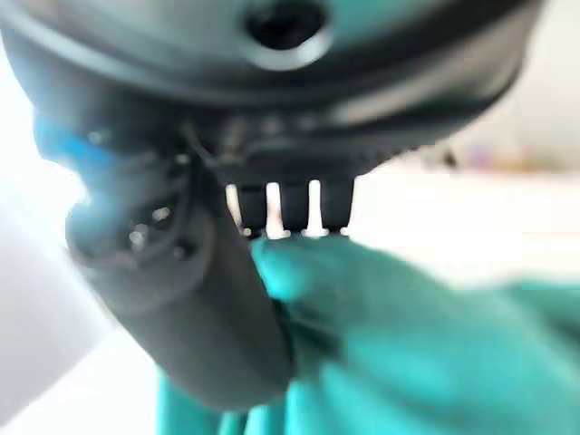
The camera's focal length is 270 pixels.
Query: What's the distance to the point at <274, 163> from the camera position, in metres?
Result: 0.066 metres
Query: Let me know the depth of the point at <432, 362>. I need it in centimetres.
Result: 8.2 centimetres
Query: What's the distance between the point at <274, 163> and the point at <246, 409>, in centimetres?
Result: 6.8 centimetres
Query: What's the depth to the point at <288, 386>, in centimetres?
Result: 8.4 centimetres
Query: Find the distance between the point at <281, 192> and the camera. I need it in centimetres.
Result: 13.1 centimetres
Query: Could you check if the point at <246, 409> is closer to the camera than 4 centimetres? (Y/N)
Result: N
